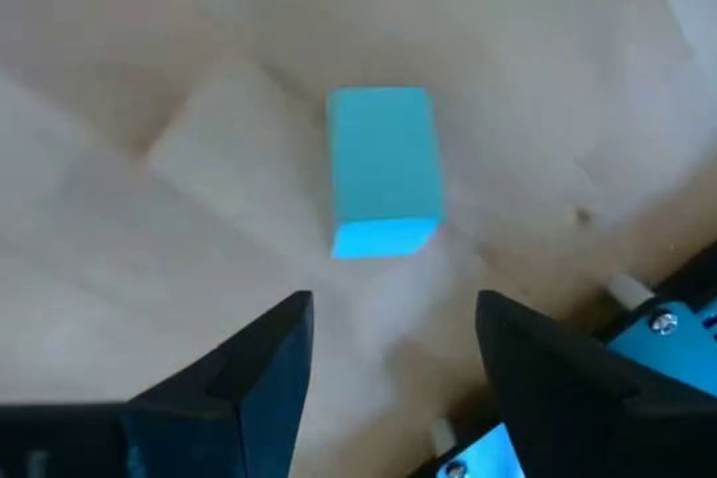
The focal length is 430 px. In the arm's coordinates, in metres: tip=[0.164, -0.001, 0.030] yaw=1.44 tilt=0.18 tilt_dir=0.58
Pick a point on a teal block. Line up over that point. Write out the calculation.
Teal block: pixel (384, 170)
Going straight down, the gripper lands at: (375, 224)
Gap right in the image ≈ -0.001 m
Gap up in the image ≈ 0.027 m
Image right, in the arm's axes = (cos(yaw), sin(yaw)) = (cos(1.44), sin(1.44)) = (0.130, 0.991)
Image up, in the arm's axes = (-sin(yaw), cos(yaw)) = (-0.991, 0.130)
Move = gap right · image right + gap up · image up = -0.001 · (0.130, 0.991) + 0.027 · (-0.991, 0.130) = (-0.027, 0.003) m
Target = tip + move = (0.164, -0.001) + (-0.027, 0.003) = (0.137, 0.002) m
Length of the move = √((-0.027)² + 0.003²) = 0.027 m
Lined up before moving (within 0.02 m)? 0.027 ≥ 0.02, so no
